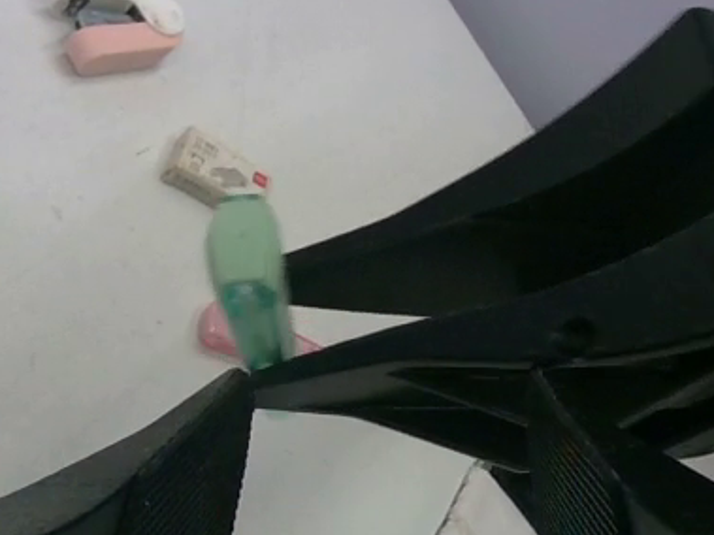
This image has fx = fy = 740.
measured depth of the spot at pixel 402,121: 56 centimeters
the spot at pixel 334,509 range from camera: 39 centimeters
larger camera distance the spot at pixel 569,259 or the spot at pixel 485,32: The spot at pixel 485,32
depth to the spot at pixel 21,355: 32 centimeters
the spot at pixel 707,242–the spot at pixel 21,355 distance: 28 centimeters
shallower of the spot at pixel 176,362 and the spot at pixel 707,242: The spot at pixel 707,242
